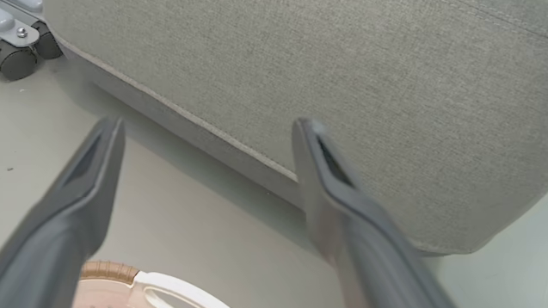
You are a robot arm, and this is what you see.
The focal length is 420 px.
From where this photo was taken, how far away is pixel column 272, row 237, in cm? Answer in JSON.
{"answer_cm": 51.9}
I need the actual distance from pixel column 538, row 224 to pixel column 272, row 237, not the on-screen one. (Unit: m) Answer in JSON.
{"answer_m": 0.398}
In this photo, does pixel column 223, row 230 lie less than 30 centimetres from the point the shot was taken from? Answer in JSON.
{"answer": false}
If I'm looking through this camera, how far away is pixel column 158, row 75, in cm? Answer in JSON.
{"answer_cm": 42.2}
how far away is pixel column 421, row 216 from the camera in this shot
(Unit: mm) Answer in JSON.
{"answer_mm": 405}
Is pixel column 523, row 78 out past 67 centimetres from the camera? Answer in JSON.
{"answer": false}
